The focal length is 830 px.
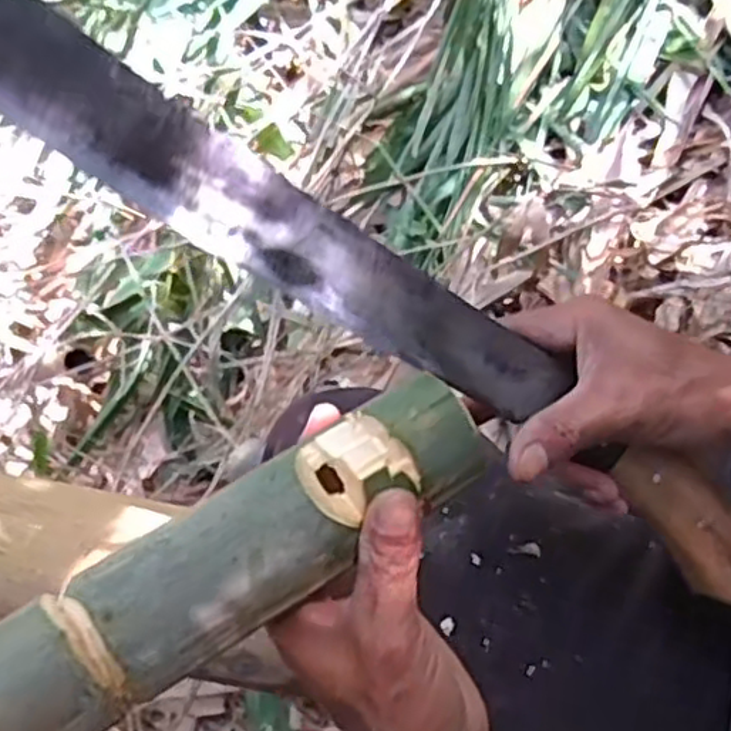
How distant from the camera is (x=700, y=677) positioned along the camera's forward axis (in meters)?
0.42

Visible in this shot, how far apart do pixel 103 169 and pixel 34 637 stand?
0.544ft

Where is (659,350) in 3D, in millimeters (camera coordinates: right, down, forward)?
(126, -7, 345)

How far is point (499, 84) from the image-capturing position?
136.1 cm

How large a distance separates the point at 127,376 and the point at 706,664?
1368 millimetres

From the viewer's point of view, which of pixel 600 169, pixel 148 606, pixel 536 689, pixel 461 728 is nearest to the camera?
pixel 148 606

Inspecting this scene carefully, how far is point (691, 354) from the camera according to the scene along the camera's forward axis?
34.7 centimetres

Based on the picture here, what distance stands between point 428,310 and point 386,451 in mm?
64

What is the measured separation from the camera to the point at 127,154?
321 mm

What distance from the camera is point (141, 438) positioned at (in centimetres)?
160.3

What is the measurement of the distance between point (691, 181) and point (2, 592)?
1049mm

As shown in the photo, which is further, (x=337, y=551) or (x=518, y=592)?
(x=518, y=592)

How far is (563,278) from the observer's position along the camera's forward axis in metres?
1.25

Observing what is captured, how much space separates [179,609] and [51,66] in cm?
19.8

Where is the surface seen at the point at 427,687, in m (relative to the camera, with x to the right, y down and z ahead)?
(0.024, 0.119, 0.310)

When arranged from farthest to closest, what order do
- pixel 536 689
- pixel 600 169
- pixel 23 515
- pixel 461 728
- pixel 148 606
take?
pixel 600 169 > pixel 23 515 > pixel 536 689 > pixel 461 728 > pixel 148 606

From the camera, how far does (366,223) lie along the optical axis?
62.47 inches

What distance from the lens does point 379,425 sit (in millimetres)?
331

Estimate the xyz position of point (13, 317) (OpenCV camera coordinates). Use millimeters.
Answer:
(-727, -102, 1829)

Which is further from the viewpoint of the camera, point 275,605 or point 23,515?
point 23,515

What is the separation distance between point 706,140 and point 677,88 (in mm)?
115

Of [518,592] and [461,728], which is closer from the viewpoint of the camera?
[461,728]

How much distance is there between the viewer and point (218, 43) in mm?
1702
